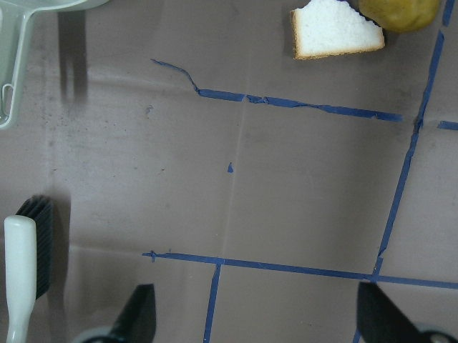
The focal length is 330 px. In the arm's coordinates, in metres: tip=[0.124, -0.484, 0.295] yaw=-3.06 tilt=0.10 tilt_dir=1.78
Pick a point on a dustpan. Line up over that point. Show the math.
Dustpan: pixel (16, 12)
Spot straight below the gripper: (236, 168)
Offset right in the picture ≈ -0.230 m
Offset up in the picture ≈ 0.189 m
Picture right, in the arm's axes = (cos(yaw), sin(yaw)) = (cos(-3.06), sin(-3.06)) = (-0.997, -0.082)
Picture up, in the arm's axes = (-sin(yaw), cos(yaw)) = (0.082, -0.997)
Move = offset right × picture right + offset up × picture up = -0.230 × (-0.997, -0.082) + 0.189 × (0.082, -0.997) = (0.245, -0.170) m
New position = tip + move = (0.124, -0.484) + (0.245, -0.170) = (0.369, -0.654) m
Distance to move = √(0.245² + (-0.170)²) = 0.298 m
Already lined up (within 0.02 m)? 0.298 ≥ 0.02, so no
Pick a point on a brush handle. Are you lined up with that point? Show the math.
Brush handle: pixel (19, 228)
Spot straight below the gripper: (236, 168)
Offset right in the picture ≈ -0.272 m
Offset up in the picture ≈ -0.057 m
Picture right, in the arm's axes = (cos(yaw), sin(yaw)) = (cos(-3.06), sin(-3.06)) = (-0.997, -0.082)
Picture up, in the arm's axes = (-sin(yaw), cos(yaw)) = (0.082, -0.997)
Move = offset right × picture right + offset up × picture up = -0.272 × (-0.997, -0.082) + (-0.057) × (0.082, -0.997) = (0.267, 0.079) m
New position = tip + move = (0.124, -0.484) + (0.267, 0.079) = (0.391, -0.405) m
Distance to move = √(0.267² + 0.079²) = 0.278 m
Lined up (within 0.02 m)? 0.278 ≥ 0.02, so no
